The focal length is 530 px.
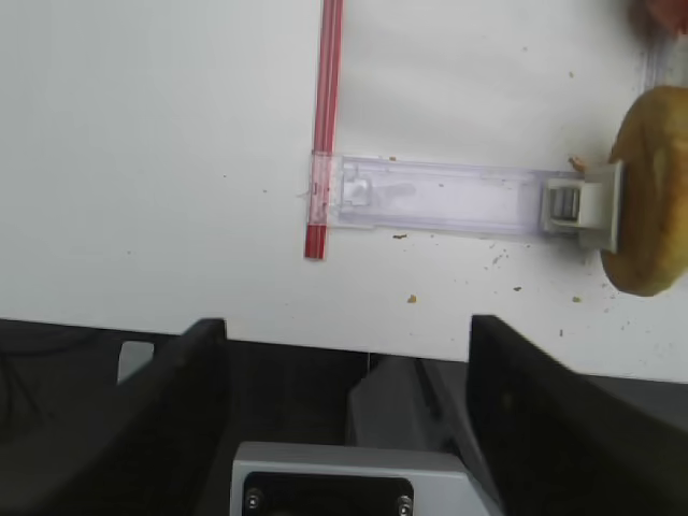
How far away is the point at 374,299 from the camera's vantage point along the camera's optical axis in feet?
0.923

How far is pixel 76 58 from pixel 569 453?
0.960 ft

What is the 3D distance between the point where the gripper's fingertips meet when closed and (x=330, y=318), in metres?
0.163

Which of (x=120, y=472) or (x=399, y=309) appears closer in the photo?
(x=120, y=472)

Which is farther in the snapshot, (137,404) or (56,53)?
(56,53)

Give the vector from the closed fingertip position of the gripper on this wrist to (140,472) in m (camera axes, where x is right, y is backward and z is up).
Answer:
(-0.029, 0.048, -0.005)

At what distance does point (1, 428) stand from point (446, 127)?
0.892 meters

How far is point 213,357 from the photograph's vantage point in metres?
0.107

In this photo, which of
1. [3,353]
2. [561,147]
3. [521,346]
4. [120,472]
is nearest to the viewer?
[120,472]

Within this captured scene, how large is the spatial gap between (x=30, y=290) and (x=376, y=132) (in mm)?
203

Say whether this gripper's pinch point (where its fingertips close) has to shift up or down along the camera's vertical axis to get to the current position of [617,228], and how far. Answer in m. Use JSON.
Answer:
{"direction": "up", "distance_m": 0.030}

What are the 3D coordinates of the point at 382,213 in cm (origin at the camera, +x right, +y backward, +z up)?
(1.9, -27.8, 1.1)

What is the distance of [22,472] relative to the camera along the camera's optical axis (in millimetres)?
61

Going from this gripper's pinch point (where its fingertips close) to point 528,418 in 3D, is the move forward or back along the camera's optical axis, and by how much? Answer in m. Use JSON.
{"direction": "back", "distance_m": 0.034}

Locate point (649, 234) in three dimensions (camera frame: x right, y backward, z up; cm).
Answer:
(11.5, -20.0, -0.1)

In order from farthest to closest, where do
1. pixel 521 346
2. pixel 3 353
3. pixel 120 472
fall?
pixel 3 353, pixel 521 346, pixel 120 472

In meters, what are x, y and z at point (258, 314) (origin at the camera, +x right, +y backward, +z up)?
(-0.047, -0.283, -0.044)

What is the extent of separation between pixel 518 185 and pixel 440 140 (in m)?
0.047

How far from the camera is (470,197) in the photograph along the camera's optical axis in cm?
27.6

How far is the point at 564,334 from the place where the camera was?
0.919 feet

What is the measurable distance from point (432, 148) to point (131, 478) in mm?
231

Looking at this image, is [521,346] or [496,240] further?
[496,240]

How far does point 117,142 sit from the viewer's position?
0.279 m

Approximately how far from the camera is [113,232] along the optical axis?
282 mm

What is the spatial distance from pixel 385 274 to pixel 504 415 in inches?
7.21

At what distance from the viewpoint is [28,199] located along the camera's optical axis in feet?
0.926

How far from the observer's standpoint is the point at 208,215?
0.281 m
